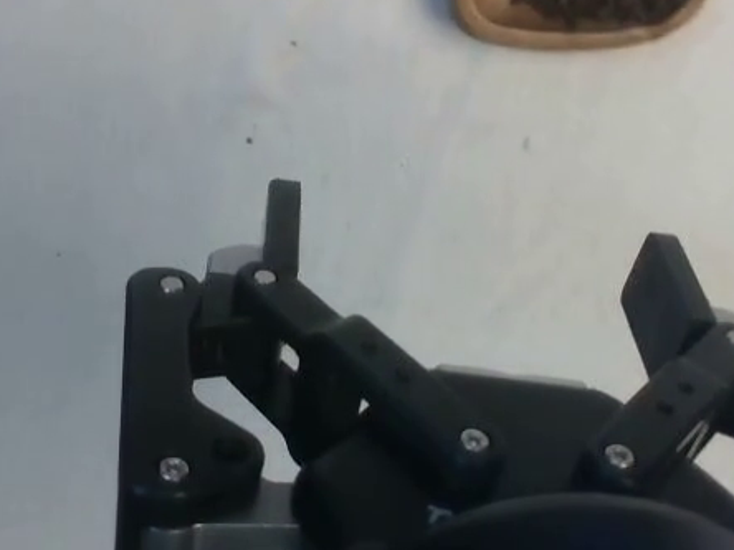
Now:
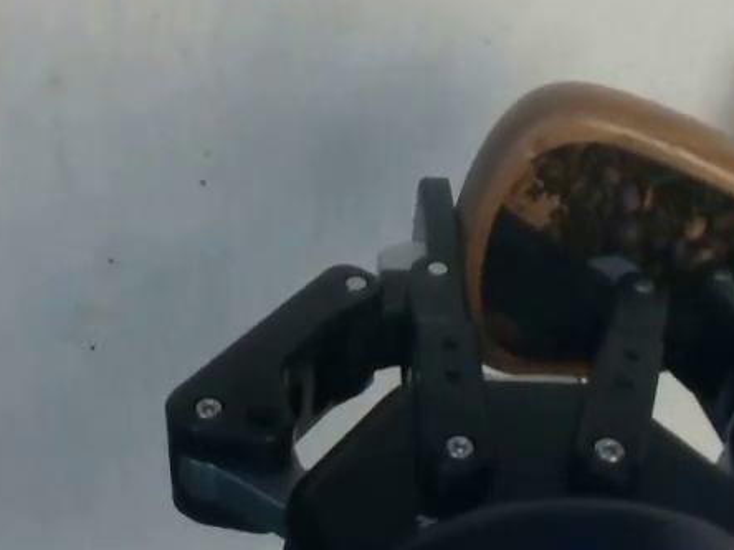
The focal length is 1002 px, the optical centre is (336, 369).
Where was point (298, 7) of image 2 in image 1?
out of view
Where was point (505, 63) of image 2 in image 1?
out of view
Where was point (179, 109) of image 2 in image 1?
out of view
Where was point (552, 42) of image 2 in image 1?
out of view
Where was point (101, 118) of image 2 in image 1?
out of view
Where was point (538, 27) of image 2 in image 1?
out of view
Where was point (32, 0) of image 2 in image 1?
out of view
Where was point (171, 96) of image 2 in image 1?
out of view
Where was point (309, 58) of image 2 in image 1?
out of view
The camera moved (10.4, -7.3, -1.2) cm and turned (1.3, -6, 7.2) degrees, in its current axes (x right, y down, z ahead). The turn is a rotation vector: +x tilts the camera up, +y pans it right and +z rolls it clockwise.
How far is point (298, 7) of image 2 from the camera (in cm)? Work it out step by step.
In image 1: out of view, so can't triangulate
Depth by eye ≈ 35.8 cm
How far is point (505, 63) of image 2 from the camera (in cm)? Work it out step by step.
In image 1: out of view, so can't triangulate
Depth by eye ≈ 36.6 cm
